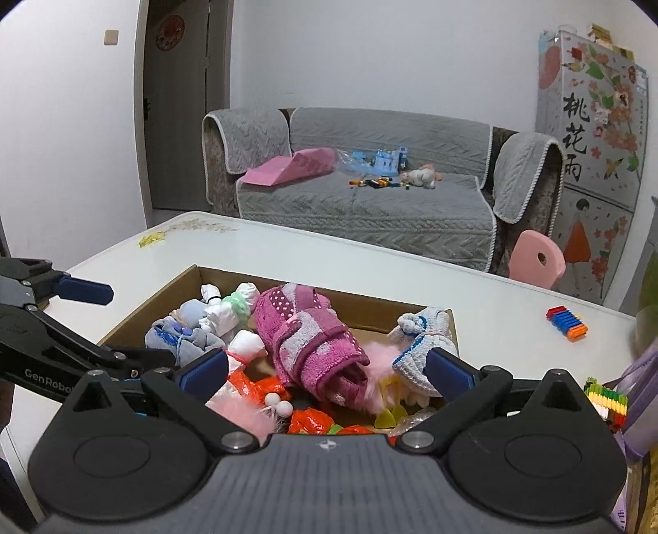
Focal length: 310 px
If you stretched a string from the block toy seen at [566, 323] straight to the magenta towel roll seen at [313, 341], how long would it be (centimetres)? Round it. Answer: 38 cm
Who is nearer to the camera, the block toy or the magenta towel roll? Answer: The magenta towel roll, by the look of it.
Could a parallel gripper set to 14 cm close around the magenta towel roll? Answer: Yes
